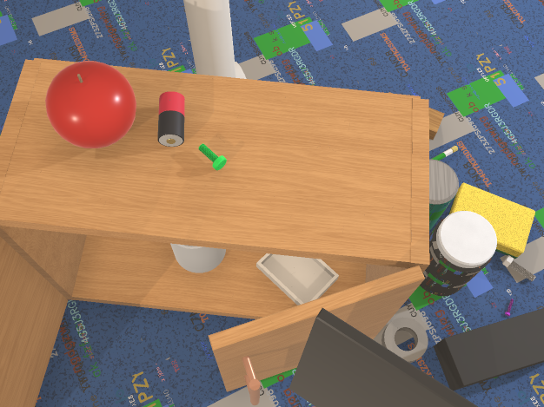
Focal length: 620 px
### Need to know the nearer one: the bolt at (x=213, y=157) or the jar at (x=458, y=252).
The bolt, I think.

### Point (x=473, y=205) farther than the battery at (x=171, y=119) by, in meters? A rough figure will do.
0.29 m behind.

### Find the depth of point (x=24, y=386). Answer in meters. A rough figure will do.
I'd estimate 0.75 m.

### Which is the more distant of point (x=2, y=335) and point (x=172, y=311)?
Point (x=172, y=311) is the farther one.

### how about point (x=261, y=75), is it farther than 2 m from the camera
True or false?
false

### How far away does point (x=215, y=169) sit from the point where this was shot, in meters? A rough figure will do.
That's 0.61 m.

